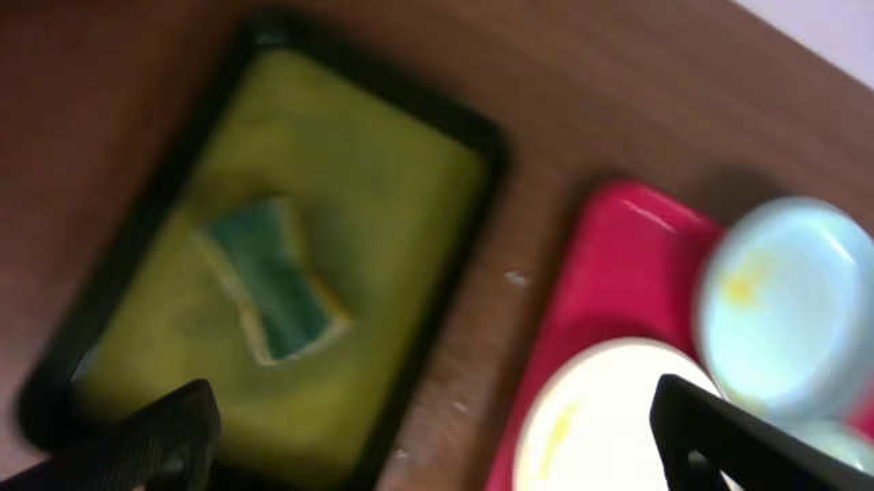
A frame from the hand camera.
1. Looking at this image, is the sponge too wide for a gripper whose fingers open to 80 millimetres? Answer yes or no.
No.
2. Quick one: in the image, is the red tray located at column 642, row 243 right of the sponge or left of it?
Right.
